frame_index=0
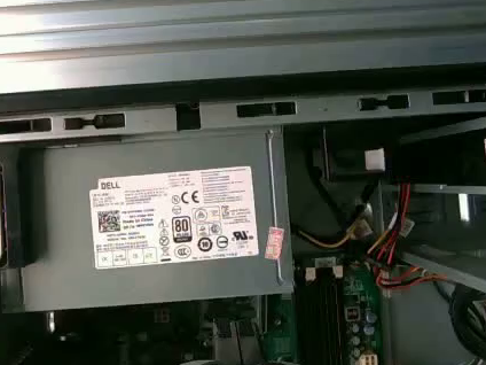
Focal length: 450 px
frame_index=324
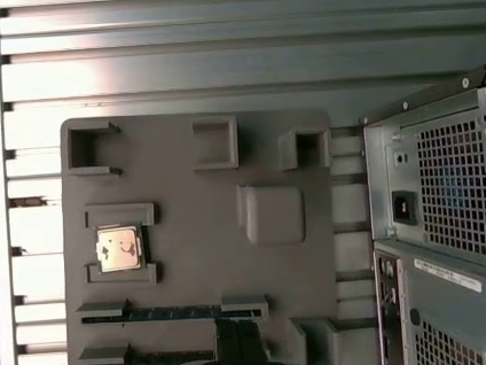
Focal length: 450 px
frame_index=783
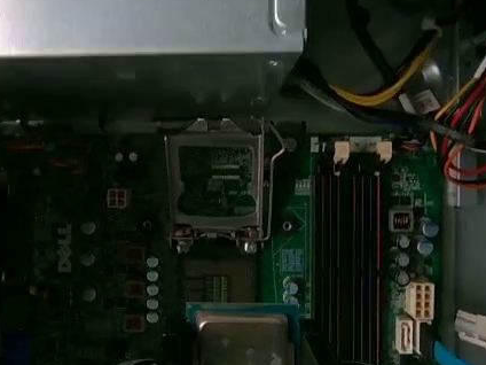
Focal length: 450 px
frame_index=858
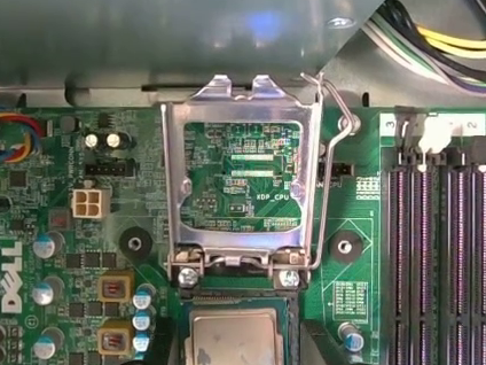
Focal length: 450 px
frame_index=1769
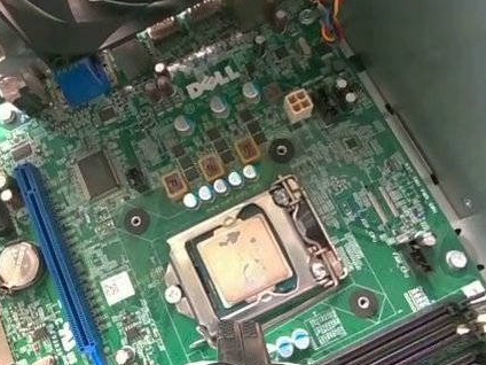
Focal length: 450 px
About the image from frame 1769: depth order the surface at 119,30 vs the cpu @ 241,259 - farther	The cpu @ 241,259
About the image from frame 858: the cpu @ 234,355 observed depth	160 mm
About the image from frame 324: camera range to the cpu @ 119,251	348 mm
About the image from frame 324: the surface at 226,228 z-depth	370 mm
